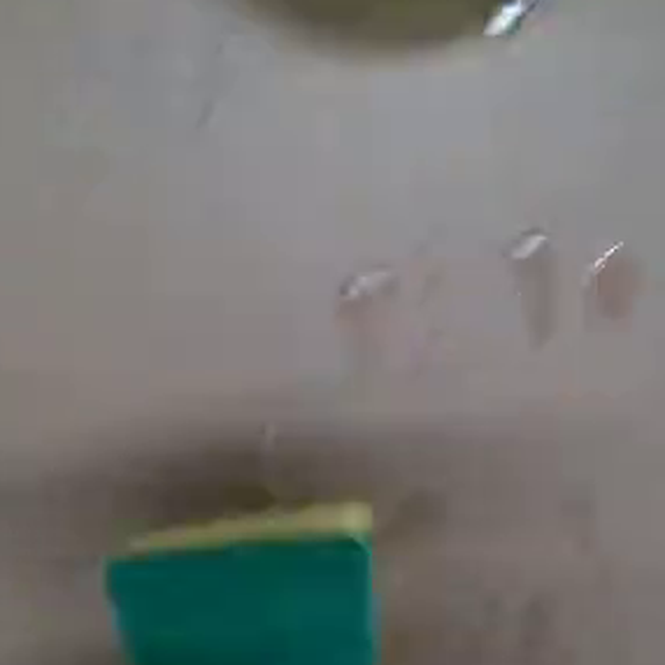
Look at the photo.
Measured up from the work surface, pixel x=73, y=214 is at 0.0 cm.
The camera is 24.5 cm above the work surface.
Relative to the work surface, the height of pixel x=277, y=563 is 3.3 cm.
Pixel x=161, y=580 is 3.2 cm above the work surface.
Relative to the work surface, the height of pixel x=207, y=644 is 3.4 cm.
